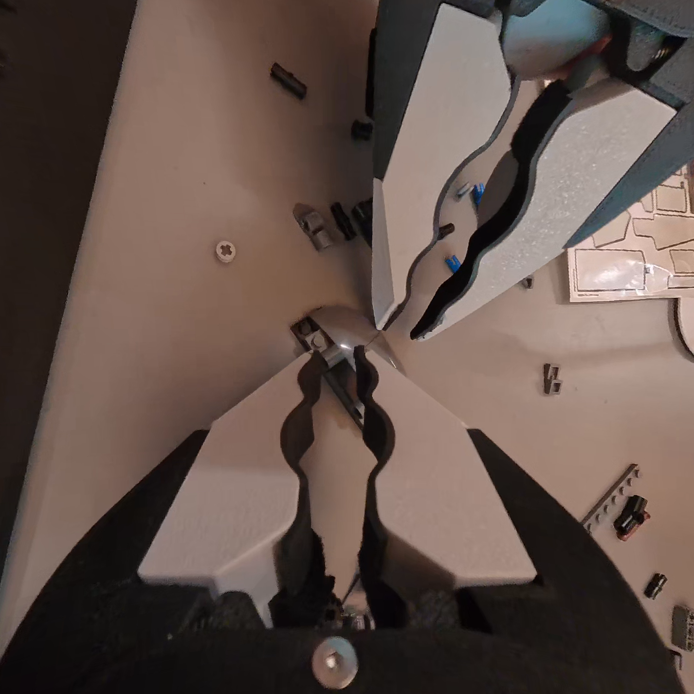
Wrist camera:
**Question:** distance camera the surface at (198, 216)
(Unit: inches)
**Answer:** 6.3

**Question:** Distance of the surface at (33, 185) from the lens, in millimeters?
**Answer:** 126

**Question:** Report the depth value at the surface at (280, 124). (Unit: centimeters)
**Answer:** 18.0

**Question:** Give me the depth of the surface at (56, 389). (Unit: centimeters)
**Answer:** 13.2

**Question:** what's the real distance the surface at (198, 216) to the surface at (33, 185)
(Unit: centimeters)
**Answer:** 5.1

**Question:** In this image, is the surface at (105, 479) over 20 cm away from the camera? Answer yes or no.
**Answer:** no

